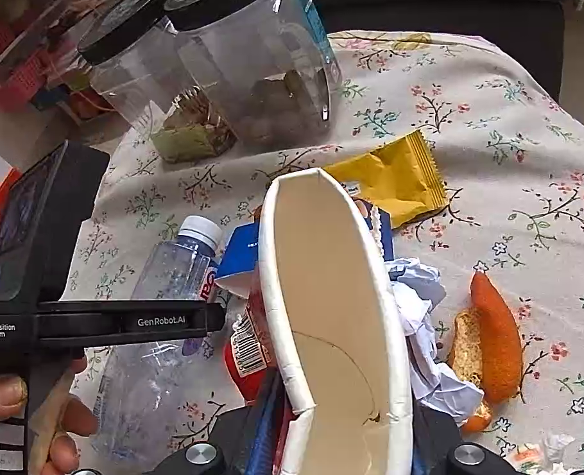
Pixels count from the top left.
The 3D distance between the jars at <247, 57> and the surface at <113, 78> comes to 120 mm.
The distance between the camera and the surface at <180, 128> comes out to 353 mm.
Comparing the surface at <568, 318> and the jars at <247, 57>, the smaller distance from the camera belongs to the surface at <568, 318>.
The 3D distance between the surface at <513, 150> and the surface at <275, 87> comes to 182 mm.
